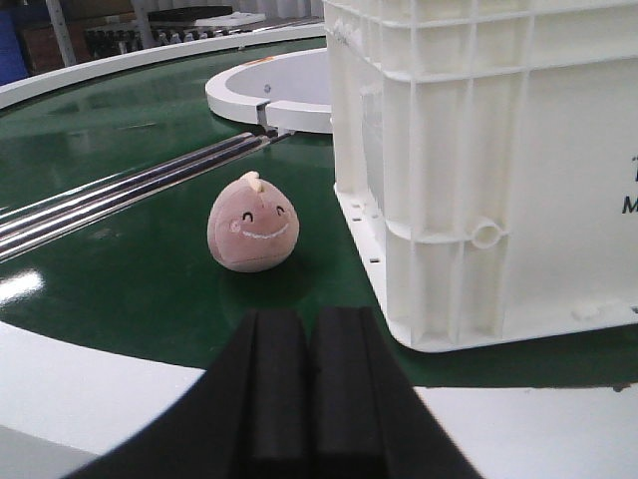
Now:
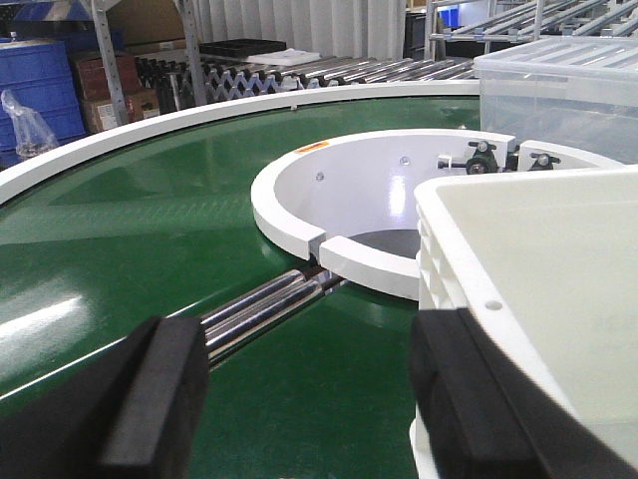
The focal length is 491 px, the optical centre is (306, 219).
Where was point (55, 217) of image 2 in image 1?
[25, 124]
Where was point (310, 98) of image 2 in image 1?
[256, 38]
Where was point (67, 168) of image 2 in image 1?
[33, 96]
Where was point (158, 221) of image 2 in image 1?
[122, 118]
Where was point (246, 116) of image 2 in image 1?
[197, 56]
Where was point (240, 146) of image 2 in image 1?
[194, 73]
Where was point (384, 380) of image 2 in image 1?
[317, 175]
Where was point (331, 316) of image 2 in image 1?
[277, 151]
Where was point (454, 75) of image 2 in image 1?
hidden
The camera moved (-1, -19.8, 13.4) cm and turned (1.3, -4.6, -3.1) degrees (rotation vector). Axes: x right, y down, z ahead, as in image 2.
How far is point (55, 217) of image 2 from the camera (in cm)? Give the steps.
Match in image 1: (25, 124)
Lens distortion: small
With the camera's turn undone = (25, 124) rotated by (-1.3, 4.6, 3.1) degrees = (81, 126)
Disparity in y = 126 - 217 = -91 px
Pixels from centre = 126 - 219 = -93 px
Depth = (focal length * move down - pixels from centre * move ahead) / disparity = (491 * (-19.8) - (-93) * 13.4) / (-91) = (-9721.8 - (-1246.2)) / (-91) = -8475.6 / (-91) = 93.1 cm
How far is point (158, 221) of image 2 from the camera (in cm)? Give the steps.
Match in image 1: (122, 118)
Lens distortion: small
With the camera's turn undone = (122, 118) rotated by (-1.3, 4.6, 3.1) degrees = (172, 124)
Disparity in y = 124 - 221 = -97 px
Pixels from centre = 124 - 219 = -95 px
Depth = (focal length * move down - pixels from centre * move ahead) / disparity = (491 * (-19.8) - (-95) * 13.4) / (-97) = (-9721.8 - (-1273)) / (-97) = -8448.8 / (-97) = 87.1 cm
